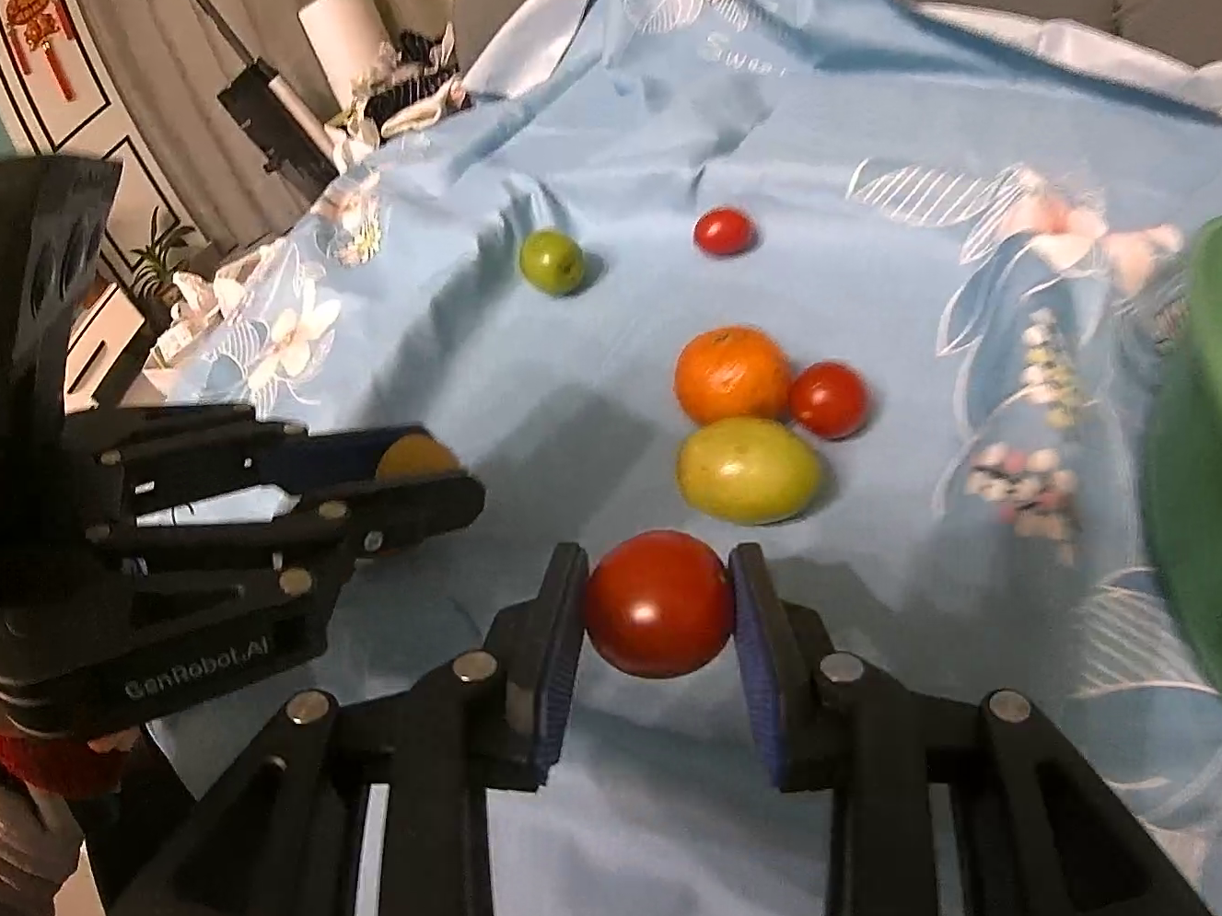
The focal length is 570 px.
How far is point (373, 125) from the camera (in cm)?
58.8
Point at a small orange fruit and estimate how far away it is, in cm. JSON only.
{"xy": [729, 371], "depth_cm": 18.8}
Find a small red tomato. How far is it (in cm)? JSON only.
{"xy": [657, 604], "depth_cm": 10.3}
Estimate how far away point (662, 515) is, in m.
0.195
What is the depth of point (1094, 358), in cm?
17.8
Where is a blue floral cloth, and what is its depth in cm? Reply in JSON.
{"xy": [974, 217], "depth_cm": 23.1}
